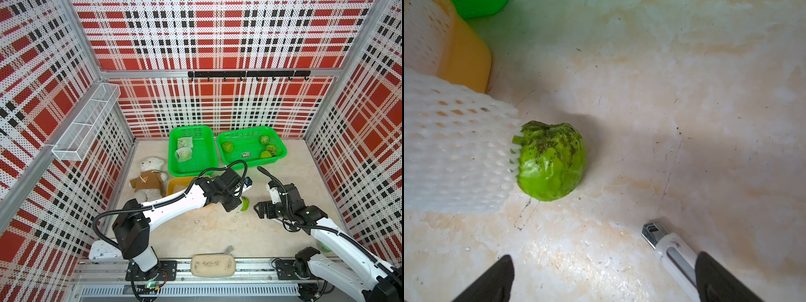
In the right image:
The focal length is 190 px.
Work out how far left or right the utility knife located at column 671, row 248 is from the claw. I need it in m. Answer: 0.061 m right
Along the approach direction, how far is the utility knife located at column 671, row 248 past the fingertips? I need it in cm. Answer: approximately 5.1 cm
